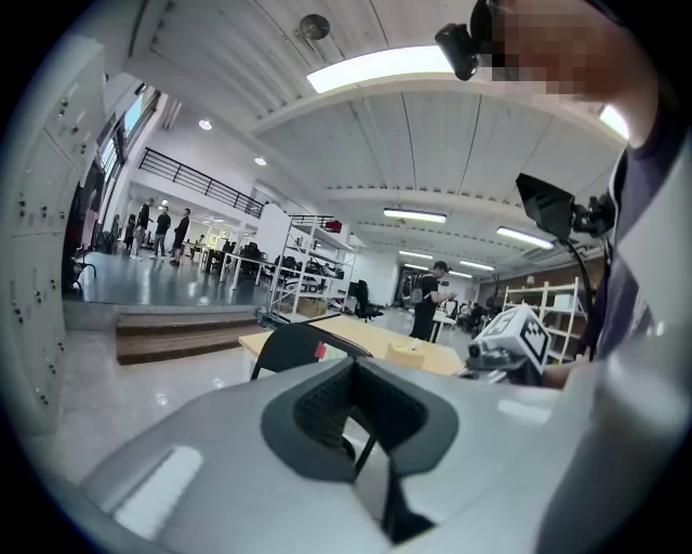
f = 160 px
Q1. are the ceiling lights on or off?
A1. the ceiling lights are on.

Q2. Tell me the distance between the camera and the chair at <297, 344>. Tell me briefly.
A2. I'd say 461 mm.

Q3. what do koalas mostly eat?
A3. koalas mostly eat eucalyptus leaves.

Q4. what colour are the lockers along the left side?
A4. white or light grey

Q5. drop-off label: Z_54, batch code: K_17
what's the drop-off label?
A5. the drop-off label is Z_54.

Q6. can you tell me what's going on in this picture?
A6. it's a fisheye view from a gripper in a big indoor workspace with tables, shelving, lockers and several people standing around.

